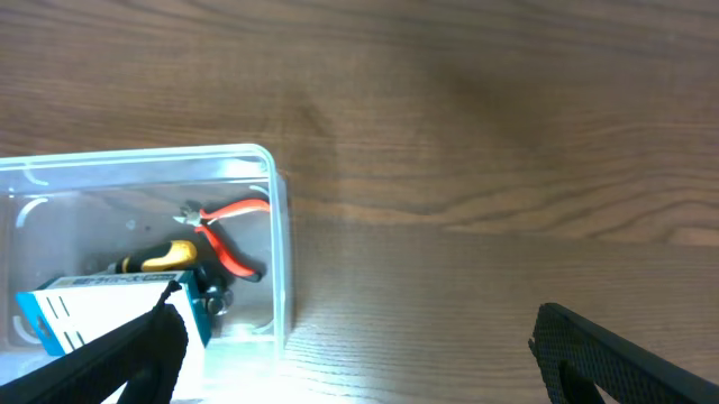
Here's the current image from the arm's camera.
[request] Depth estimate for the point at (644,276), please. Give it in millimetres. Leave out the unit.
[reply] 354
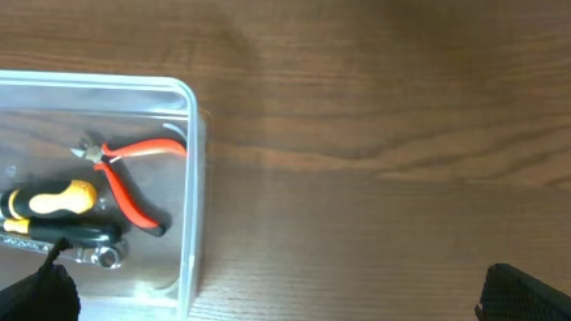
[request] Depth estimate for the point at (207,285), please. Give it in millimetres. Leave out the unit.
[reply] 361
